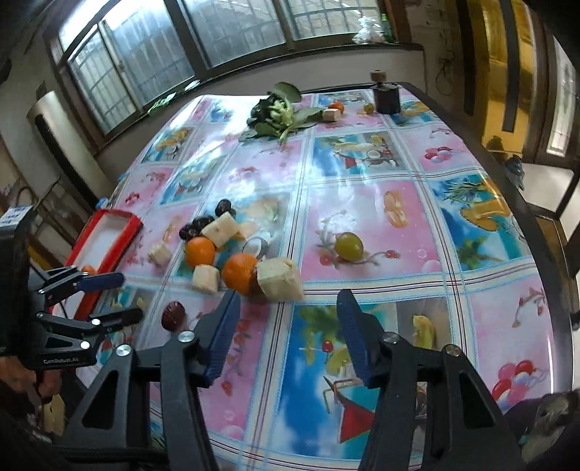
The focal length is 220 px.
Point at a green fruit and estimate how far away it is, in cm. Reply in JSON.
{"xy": [349, 247], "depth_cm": 18.2}
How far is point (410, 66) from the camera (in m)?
0.86
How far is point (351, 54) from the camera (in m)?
0.88
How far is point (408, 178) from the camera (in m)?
0.23
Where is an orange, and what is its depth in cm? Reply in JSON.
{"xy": [200, 249], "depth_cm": 21.3}
